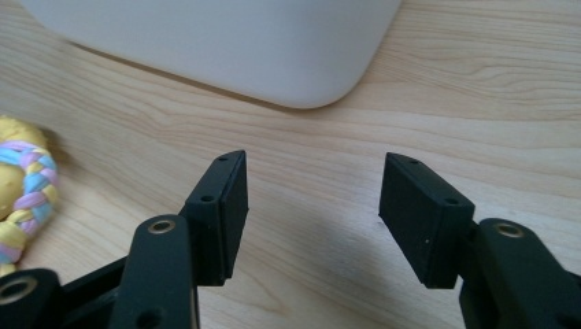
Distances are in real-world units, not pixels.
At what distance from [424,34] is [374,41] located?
5.3cm

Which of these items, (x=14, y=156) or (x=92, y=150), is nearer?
(x=14, y=156)

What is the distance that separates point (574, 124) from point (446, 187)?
11.7 centimetres

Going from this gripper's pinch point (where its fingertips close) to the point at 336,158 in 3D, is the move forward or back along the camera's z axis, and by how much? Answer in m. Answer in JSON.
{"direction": "forward", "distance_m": 0.036}

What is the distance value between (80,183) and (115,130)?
0.036m

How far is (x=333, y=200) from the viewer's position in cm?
13.7

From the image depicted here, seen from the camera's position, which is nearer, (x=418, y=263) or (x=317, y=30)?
(x=418, y=263)

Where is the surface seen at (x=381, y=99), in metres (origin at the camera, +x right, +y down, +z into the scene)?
(0.050, -0.036, 0.163)

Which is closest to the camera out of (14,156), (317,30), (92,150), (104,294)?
(104,294)

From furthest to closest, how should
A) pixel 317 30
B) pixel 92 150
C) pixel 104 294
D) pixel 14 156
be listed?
pixel 92 150
pixel 14 156
pixel 317 30
pixel 104 294

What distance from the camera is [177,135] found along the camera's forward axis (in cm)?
16.9

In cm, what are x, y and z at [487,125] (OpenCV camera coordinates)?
(9.8, -1.9, 14.7)

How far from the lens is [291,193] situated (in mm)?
142

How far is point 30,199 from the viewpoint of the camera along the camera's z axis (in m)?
0.137

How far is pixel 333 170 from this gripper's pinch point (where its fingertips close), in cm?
3.5

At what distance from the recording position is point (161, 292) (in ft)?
0.163

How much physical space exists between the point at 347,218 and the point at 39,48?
0.266 metres

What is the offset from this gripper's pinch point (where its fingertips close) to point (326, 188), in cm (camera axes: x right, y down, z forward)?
(0.9, 0.5, 2.8)

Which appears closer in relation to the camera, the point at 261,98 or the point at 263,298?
the point at 263,298

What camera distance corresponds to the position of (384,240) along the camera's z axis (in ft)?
0.414

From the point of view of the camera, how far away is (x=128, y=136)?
17.3 centimetres

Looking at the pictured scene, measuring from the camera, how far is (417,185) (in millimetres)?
81

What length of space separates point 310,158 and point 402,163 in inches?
2.46

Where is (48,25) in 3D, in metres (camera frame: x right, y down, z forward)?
(-0.168, -0.097, 0.206)

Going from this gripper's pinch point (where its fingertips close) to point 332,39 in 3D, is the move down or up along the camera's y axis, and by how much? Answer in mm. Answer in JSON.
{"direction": "up", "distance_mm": 58}

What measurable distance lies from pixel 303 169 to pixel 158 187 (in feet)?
0.247

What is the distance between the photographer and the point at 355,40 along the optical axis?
13.2cm
